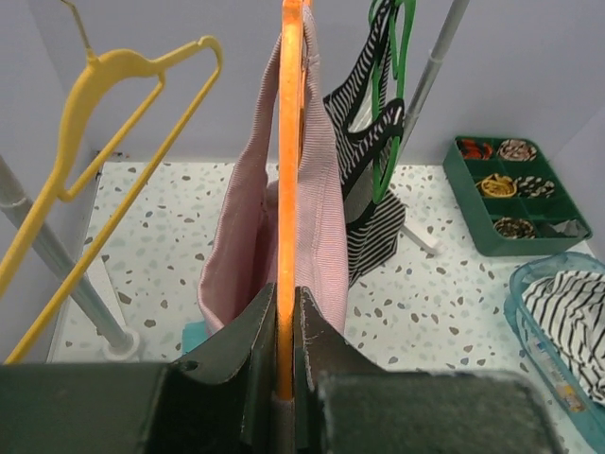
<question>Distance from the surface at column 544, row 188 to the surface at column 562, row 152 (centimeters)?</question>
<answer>24.0</answer>
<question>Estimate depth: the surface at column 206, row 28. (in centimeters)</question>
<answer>63.3</answer>
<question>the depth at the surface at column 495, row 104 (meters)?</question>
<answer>0.844</answer>
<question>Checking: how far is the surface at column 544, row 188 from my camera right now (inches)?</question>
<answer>33.8</answer>
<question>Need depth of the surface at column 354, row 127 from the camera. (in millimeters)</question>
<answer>509</answer>
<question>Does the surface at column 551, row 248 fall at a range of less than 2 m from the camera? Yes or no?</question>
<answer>yes</answer>
